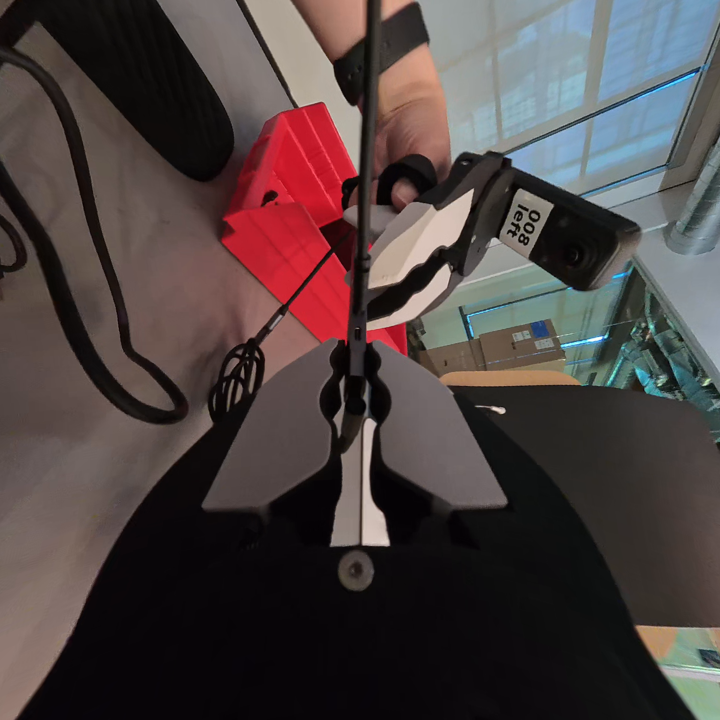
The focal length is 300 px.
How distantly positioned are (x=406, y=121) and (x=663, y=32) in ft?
11.084

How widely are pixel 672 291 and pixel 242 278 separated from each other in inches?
139.71

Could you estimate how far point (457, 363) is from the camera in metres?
3.397

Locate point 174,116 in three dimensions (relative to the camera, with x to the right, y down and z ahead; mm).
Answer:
(-159, -209, 259)

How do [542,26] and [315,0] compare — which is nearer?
[315,0]

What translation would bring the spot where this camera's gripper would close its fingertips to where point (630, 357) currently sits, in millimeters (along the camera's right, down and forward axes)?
(3559, -31, 3832)

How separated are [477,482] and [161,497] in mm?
70

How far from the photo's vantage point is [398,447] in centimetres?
7.7

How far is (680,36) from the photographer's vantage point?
2.042m

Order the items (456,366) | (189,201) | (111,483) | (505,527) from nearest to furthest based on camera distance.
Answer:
(505,527) < (111,483) < (189,201) < (456,366)

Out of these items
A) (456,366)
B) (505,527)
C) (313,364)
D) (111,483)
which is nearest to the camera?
(505,527)

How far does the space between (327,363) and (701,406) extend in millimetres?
4303

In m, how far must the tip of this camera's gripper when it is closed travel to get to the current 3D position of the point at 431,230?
0.070

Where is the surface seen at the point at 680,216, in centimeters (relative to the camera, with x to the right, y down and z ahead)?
(266.8, -119.1, 251.5)

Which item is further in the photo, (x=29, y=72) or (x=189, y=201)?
(x=189, y=201)

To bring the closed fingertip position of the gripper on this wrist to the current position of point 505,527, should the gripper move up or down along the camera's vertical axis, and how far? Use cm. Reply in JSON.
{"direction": "down", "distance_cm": 4.0}

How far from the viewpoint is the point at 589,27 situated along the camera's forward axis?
201.5cm

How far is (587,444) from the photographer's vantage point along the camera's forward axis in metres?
0.432

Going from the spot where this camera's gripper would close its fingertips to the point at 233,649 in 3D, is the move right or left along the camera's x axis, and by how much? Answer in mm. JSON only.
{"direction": "left", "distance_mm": 16}

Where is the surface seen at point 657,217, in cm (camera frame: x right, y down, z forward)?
(271.0, -129.8, 274.8)

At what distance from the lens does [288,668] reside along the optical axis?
4.0 cm

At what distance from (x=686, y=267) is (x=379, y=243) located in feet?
12.275

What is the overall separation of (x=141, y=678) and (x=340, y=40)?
0.306m

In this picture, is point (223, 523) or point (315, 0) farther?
point (315, 0)

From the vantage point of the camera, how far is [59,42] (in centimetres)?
20.3

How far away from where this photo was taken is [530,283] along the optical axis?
3431 millimetres

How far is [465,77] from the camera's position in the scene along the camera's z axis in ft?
7.347
